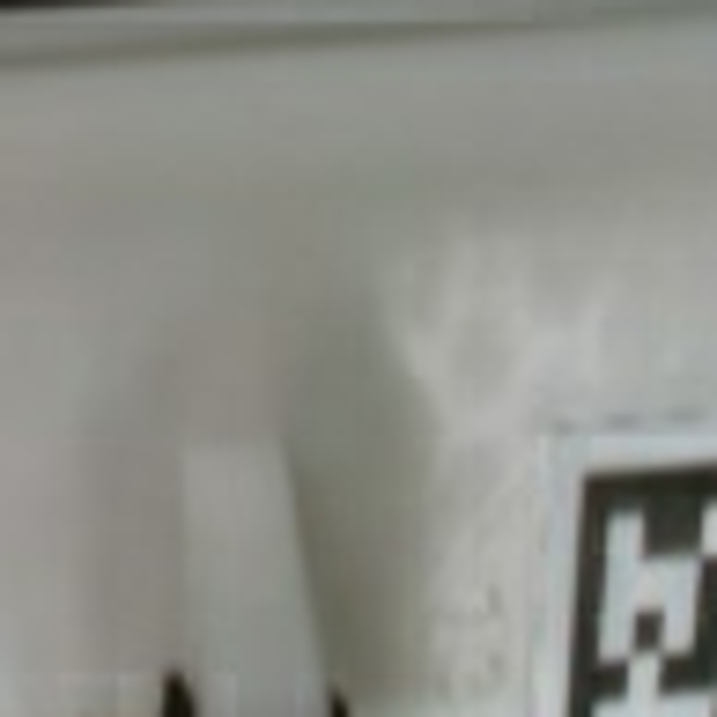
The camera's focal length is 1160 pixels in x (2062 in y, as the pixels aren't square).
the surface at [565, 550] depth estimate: 12.8 cm
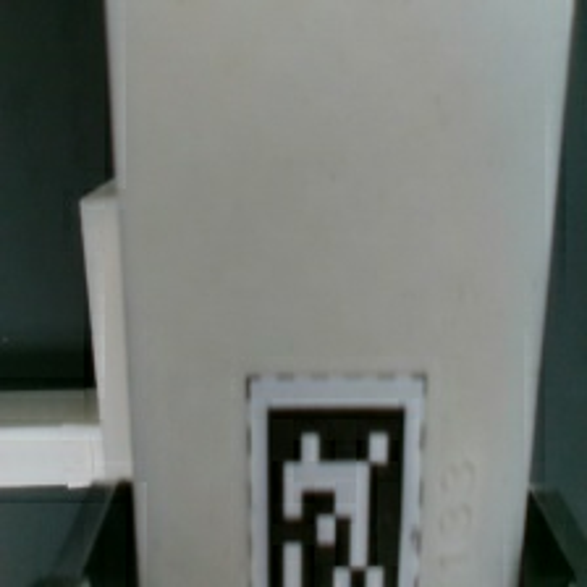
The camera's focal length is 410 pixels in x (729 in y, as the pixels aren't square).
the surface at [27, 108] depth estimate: 23.0 cm
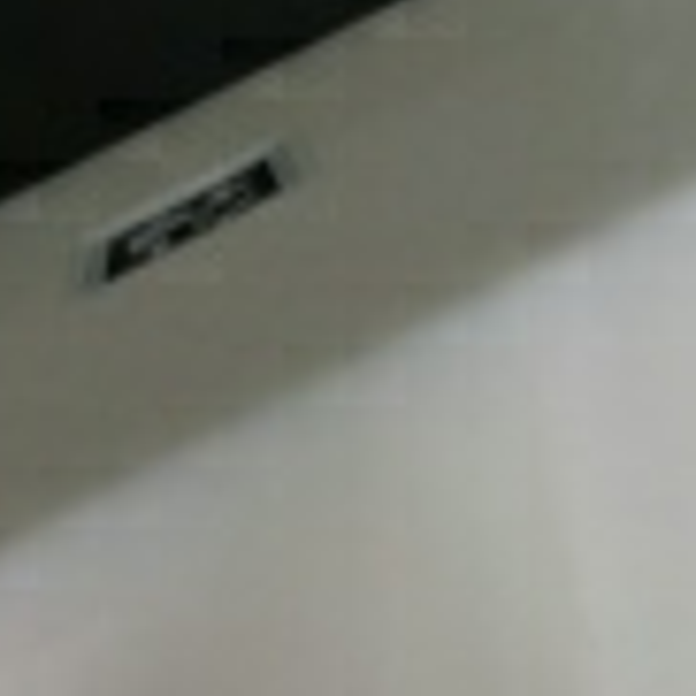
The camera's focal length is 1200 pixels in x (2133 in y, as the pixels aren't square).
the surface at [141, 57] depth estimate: 20.7 cm
